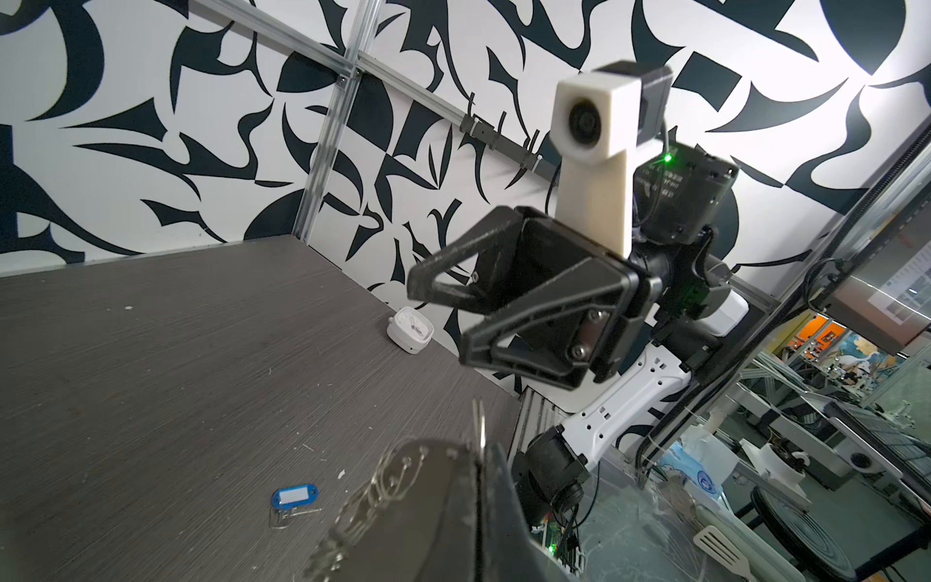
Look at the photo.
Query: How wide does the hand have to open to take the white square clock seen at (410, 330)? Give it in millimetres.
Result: 94 millimetres wide.
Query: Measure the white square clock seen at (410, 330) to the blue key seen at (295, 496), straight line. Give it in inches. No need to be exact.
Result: That's roughly 14 inches.
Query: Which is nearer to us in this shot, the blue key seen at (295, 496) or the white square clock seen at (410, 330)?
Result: The nearer one is the blue key.
